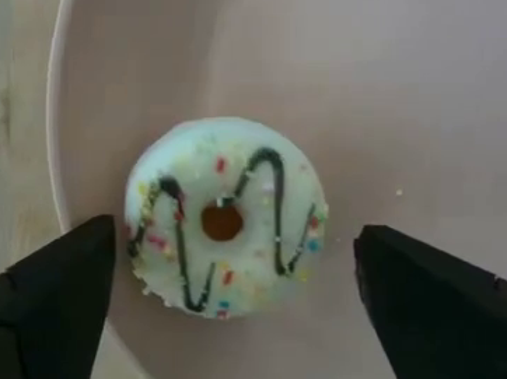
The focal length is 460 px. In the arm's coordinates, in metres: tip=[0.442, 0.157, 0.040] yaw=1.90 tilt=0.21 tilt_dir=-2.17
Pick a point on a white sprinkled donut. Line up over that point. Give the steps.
White sprinkled donut: pixel (226, 234)
Going straight down, the gripper lands at: (240, 238)
Error right in the image ≈ -0.002 m
Error up in the image ≈ 0.007 m
Image right, in the arm's axes = (cos(yaw), sin(yaw)) = (cos(1.90), sin(1.90)) = (-0.323, 0.946)
Image up, in the arm's axes = (-sin(yaw), cos(yaw)) = (-0.946, -0.323)
Move = error right × image right + error up × image up = -0.002 × (-0.323, 0.946) + 0.007 × (-0.946, -0.323) = (-0.006, -0.004) m
Target = tip + move = (0.442, 0.157) + (-0.006, -0.004) = (0.436, 0.153) m
Length of the move = √((-0.006)² + (-0.004)²) = 0.007 m
Lined up before the move (within 0.02 m)? 0.007 < 0.02, so yes
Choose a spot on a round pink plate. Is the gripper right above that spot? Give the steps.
Round pink plate: pixel (447, 72)
Going straight down, the gripper lands at: (240, 238)
Error right in the image ≈ 0.046 m
Error up in the image ≈ 0.040 m
Image right, in the arm's axes = (cos(yaw), sin(yaw)) = (cos(1.90), sin(1.90)) = (-0.323, 0.946)
Image up, in the arm's axes = (-sin(yaw), cos(yaw)) = (-0.946, -0.323)
Move = error right × image right + error up × image up = 0.046 × (-0.323, 0.946) + 0.040 × (-0.946, -0.323) = (-0.053, 0.031) m
Target = tip + move = (0.442, 0.157) + (-0.053, 0.031) = (0.389, 0.188) m
Length of the move = √((-0.053)² + 0.031²) = 0.061 m
Lined up (within 0.02 m)? 0.061 ≥ 0.02, so no
